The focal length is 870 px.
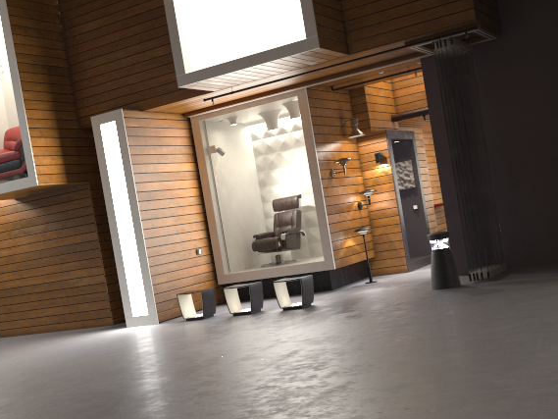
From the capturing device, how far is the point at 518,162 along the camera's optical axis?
38.6 feet

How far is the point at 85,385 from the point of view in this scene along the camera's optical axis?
7.44m

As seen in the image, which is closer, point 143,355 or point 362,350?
point 362,350

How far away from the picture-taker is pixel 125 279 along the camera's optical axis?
12.4 meters

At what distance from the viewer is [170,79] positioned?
488 inches

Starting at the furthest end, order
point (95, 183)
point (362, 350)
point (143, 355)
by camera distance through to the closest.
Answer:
point (95, 183) → point (143, 355) → point (362, 350)

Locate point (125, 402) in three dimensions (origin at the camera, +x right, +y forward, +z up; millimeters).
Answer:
(-1133, 6272, -1424)

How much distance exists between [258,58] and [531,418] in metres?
7.26

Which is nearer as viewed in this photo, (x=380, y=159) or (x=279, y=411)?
(x=279, y=411)

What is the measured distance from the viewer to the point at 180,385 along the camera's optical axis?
6674 millimetres

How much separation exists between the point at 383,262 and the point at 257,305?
3.45 metres

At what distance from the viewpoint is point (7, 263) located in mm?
14017

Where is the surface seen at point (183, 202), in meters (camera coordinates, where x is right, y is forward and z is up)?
(-1.46, 13.27, 0.11)

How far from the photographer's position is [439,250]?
10.8 meters

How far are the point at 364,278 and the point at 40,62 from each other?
20.0ft

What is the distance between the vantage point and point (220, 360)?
766 cm

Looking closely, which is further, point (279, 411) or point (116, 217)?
point (116, 217)

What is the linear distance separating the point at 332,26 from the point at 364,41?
19.1 inches

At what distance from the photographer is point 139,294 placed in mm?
12272

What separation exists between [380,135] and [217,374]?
800 cm

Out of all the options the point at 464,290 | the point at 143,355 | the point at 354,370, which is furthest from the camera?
the point at 464,290

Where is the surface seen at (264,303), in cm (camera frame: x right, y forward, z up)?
(-21, 1268, -138)

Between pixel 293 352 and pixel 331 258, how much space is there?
5449 millimetres
